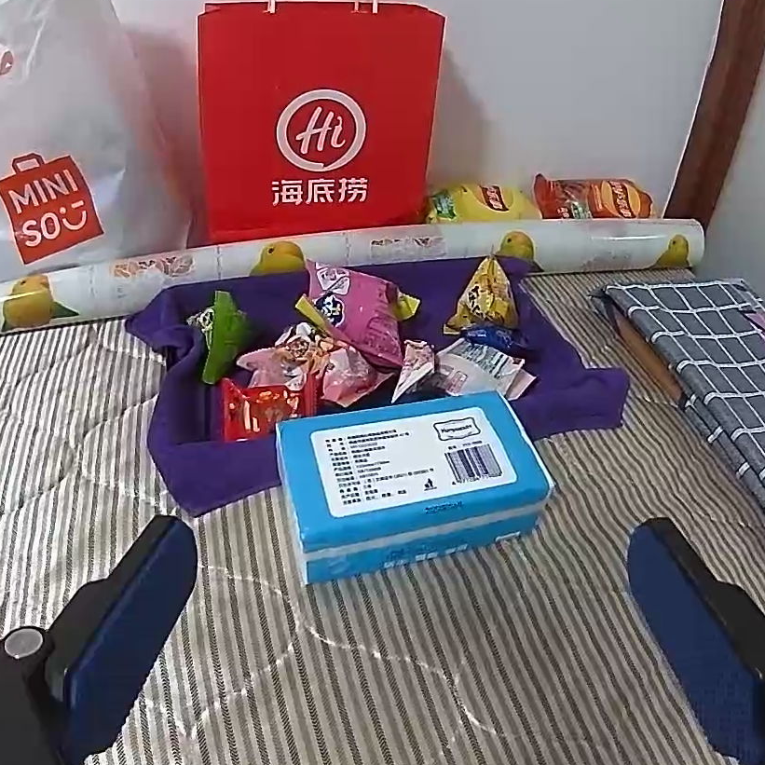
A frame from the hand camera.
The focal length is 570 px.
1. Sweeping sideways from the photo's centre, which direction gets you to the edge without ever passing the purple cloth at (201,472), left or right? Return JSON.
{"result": "right"}
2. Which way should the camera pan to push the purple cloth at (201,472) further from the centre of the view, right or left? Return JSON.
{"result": "right"}
